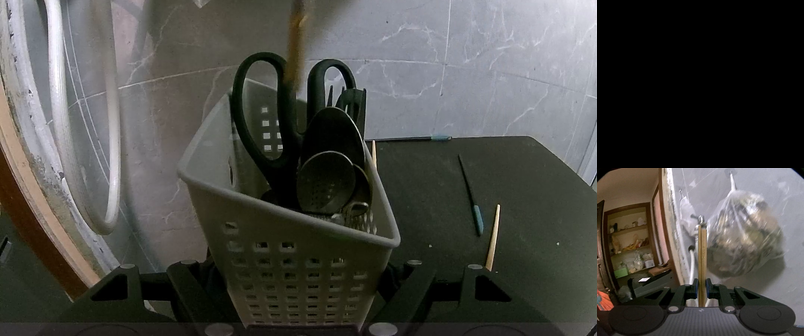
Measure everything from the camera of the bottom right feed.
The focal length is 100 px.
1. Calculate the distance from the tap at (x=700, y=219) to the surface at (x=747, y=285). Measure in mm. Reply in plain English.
Straight-line distance, the tap at (x=700, y=219) to the surface at (x=747, y=285): 349 mm.
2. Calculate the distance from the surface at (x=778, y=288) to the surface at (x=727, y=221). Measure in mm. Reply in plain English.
Straight-line distance, the surface at (x=778, y=288) to the surface at (x=727, y=221): 296 mm.
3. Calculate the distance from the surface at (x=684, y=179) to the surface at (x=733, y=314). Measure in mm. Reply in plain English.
Straight-line distance, the surface at (x=684, y=179) to the surface at (x=733, y=314): 712 mm.
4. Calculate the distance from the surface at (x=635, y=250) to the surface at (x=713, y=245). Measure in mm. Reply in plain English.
Straight-line distance, the surface at (x=635, y=250) to the surface at (x=713, y=245): 1629 mm.
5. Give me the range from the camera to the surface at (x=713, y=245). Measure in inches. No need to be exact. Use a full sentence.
The distance between the lens and the surface at (x=713, y=245) is 9 in.
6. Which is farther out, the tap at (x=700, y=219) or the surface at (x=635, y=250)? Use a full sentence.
Comparing the surface at (x=635, y=250) and the tap at (x=700, y=219), the more distant object is the surface at (x=635, y=250).
